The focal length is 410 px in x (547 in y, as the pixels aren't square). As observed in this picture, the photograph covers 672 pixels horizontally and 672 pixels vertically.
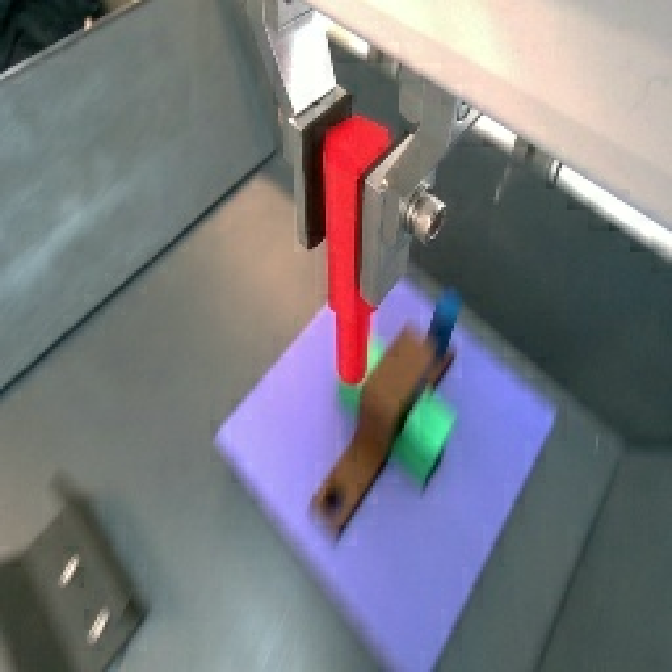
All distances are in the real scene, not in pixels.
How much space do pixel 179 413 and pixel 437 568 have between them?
28.7 centimetres

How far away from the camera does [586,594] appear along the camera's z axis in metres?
0.359

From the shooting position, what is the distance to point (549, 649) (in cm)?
34.8

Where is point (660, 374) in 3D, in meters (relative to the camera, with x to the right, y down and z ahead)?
(0.305, 0.026, 0.373)

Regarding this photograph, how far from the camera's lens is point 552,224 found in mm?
389

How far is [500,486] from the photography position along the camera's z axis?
0.360 m

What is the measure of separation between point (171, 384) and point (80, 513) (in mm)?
135

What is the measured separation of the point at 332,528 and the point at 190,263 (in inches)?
13.04

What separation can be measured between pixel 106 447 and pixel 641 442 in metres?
0.558

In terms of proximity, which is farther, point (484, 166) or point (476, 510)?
point (484, 166)

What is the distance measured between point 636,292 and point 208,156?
0.514 metres

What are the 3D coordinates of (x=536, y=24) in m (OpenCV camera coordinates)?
(0.030, -0.034, 0.059)

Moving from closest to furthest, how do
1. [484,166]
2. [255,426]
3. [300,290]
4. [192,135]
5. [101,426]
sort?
[255,426] < [484,166] < [101,426] < [300,290] < [192,135]

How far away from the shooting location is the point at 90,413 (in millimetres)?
447

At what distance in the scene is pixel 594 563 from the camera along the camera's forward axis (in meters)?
0.373

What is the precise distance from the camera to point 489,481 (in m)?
0.361

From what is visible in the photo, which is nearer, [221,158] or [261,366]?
[261,366]

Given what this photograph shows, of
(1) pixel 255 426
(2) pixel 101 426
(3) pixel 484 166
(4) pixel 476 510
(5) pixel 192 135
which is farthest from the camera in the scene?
(5) pixel 192 135

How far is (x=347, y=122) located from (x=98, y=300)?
47.2 cm

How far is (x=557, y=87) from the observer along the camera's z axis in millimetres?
60

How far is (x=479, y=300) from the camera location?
49.5 centimetres

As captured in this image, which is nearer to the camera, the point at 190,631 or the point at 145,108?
the point at 190,631

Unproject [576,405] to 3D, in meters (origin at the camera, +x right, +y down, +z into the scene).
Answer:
(0.277, 0.059, 0.454)
